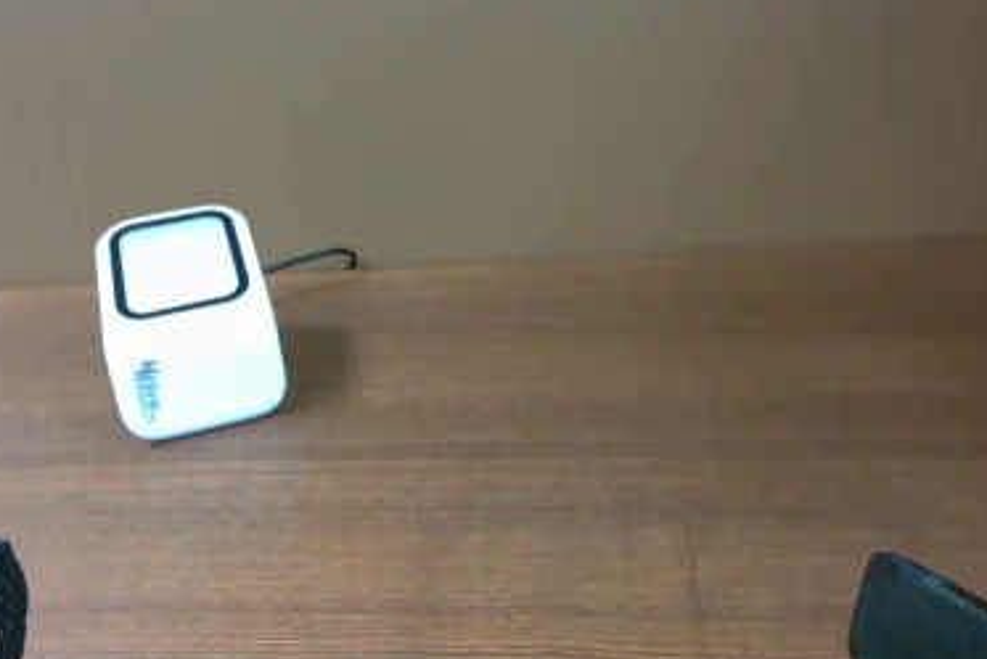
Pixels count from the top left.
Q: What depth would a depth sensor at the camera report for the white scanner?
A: 44.8 centimeters
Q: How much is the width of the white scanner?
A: 8.7 centimeters
